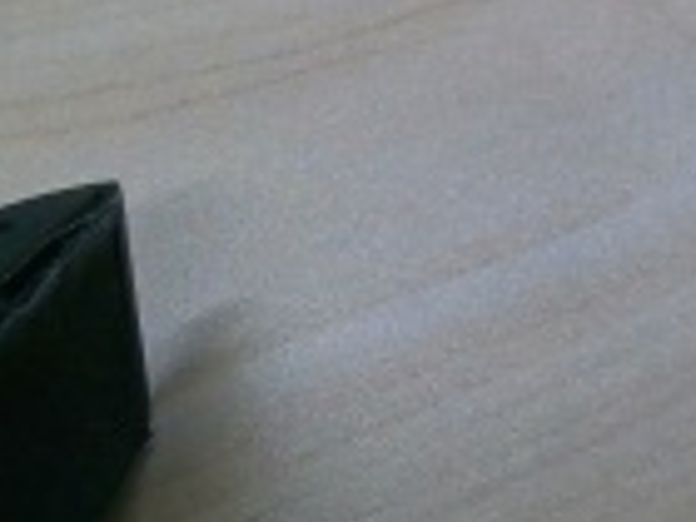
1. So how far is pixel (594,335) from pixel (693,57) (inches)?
Approximately 1.4 inches
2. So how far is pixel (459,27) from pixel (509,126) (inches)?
Approximately 0.6 inches
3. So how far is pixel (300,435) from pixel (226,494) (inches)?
Approximately 0.3 inches
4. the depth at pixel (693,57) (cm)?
Approximately 11.5 centimetres
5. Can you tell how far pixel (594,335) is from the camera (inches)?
Approximately 4.2 inches
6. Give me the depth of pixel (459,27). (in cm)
Approximately 12.1 centimetres
